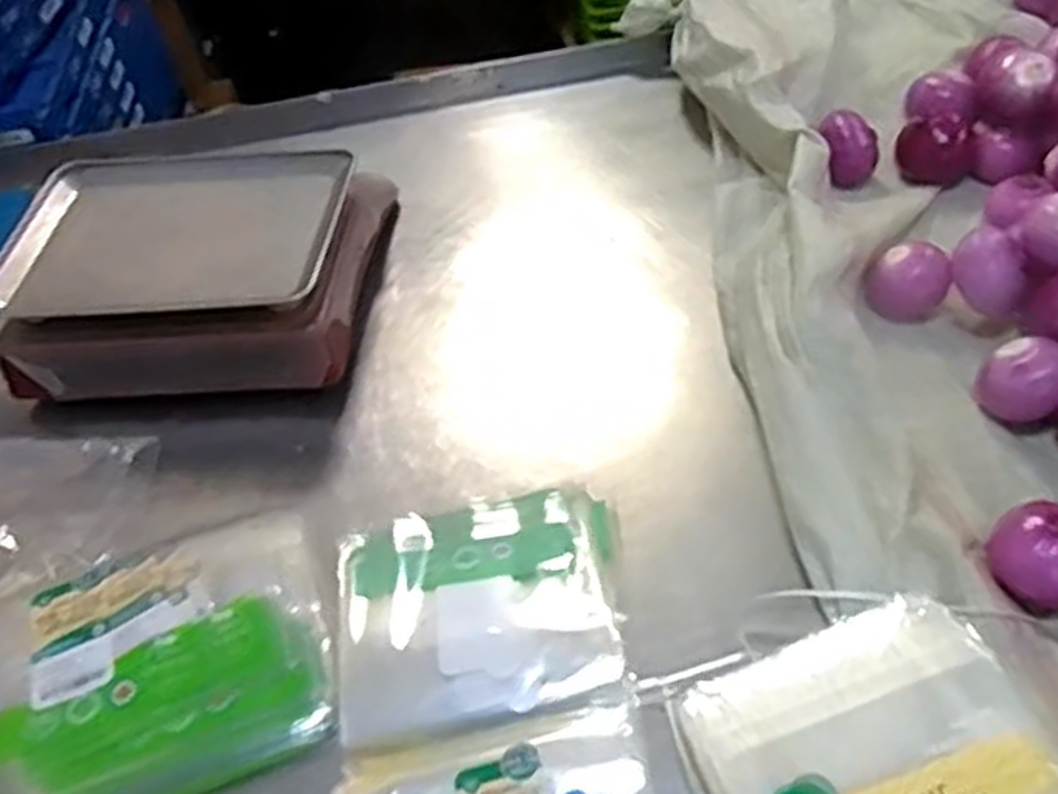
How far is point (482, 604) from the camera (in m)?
0.757
